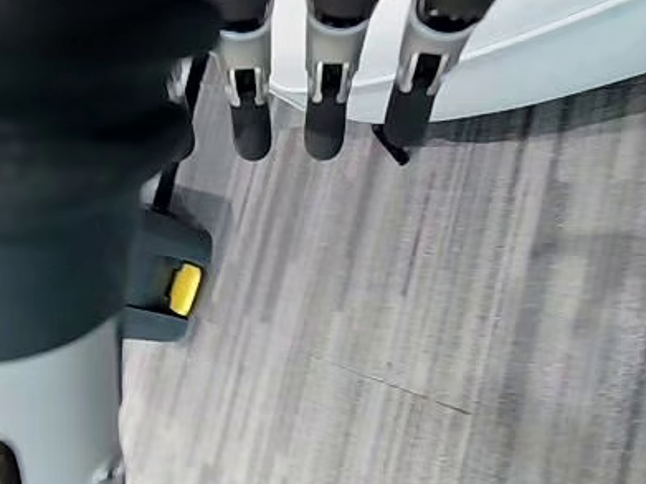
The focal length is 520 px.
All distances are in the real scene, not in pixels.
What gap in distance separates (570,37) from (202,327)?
32.71 inches

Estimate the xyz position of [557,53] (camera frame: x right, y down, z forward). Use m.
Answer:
(0.183, -0.150, 0.459)

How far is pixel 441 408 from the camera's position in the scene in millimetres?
707

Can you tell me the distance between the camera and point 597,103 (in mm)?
695

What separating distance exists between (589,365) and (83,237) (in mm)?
661

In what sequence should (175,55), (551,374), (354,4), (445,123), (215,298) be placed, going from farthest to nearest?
(215,298), (445,123), (551,374), (354,4), (175,55)

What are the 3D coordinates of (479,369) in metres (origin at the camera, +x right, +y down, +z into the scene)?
(0.192, 0.159, 0.691)

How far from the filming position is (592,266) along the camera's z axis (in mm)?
650

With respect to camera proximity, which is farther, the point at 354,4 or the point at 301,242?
the point at 301,242

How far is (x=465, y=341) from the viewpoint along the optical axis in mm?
712

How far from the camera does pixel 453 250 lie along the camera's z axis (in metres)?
0.757

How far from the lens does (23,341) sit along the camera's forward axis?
2.53 inches

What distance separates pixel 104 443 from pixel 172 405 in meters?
1.042

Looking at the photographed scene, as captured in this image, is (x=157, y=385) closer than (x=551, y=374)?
No

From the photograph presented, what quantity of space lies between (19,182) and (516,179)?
74.0 centimetres

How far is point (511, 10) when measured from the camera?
1.377 ft

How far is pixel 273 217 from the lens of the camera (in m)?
1.015

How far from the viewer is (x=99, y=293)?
0.067m

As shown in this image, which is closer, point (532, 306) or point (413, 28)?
point (413, 28)

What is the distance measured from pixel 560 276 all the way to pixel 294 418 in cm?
44.3

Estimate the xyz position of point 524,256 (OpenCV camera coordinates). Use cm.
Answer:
(24.3, 1.9, 69.8)

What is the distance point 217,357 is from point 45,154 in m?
1.001

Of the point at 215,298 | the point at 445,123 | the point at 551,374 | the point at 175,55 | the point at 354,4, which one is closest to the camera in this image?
the point at 175,55
